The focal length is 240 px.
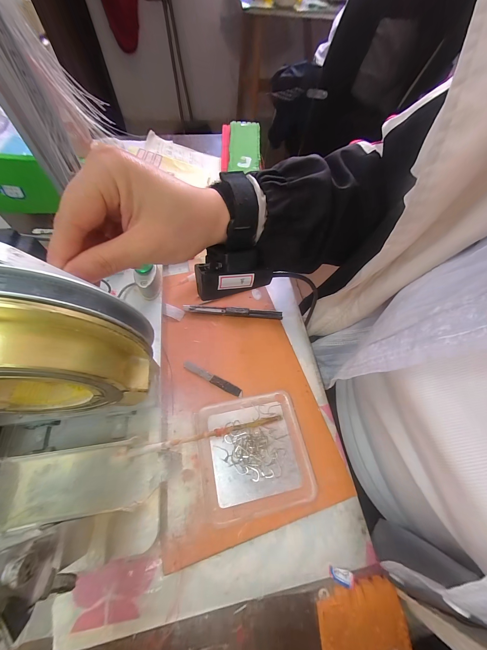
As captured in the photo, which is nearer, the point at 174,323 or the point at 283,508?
the point at 283,508

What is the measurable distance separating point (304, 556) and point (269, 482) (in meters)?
0.065

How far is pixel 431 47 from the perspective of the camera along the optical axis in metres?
0.746

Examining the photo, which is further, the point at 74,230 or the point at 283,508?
the point at 283,508

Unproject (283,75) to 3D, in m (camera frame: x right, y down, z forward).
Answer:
(0.144, -0.893, 0.859)

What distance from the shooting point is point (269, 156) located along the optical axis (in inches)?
42.32

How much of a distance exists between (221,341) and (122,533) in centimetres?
20.3

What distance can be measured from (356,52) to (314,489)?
1.173 meters

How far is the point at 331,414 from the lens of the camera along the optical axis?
279mm

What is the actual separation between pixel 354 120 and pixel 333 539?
4.152ft

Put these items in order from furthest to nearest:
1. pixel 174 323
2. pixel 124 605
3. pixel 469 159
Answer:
pixel 174 323 → pixel 124 605 → pixel 469 159

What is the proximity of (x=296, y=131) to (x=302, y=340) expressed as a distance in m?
1.058

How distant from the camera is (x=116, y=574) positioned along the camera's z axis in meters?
0.204

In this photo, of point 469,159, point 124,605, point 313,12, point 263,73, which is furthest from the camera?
point 263,73

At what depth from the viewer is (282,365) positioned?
0.302 meters

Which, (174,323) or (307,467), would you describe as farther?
(174,323)

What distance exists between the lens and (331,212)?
0.223 meters

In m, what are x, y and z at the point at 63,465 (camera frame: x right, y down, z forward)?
(-0.166, 0.129, 0.221)

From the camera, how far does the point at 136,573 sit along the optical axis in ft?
0.675

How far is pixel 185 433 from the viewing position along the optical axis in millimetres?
255

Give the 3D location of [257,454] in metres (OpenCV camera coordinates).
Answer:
(0.015, 0.135, 0.250)

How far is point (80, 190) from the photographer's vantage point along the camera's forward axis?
0.136 metres
